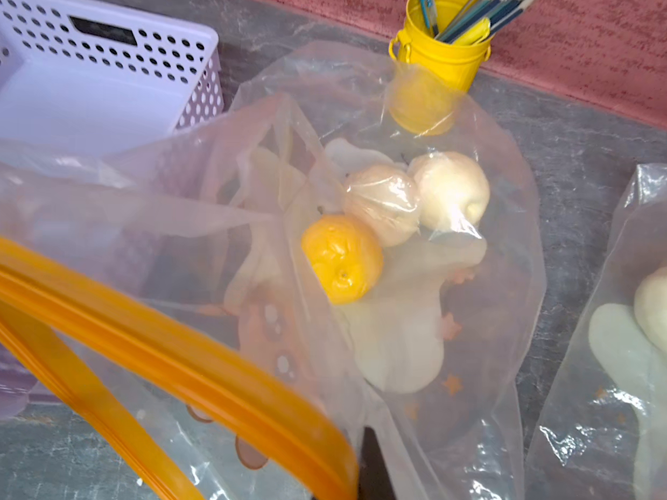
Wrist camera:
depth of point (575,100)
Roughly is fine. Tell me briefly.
I'd estimate 20 in.

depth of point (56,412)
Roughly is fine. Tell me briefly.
I'd estimate 12 in.

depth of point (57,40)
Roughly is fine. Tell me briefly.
I'd estimate 16 in.

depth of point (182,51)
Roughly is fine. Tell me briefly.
I'd estimate 15 in.

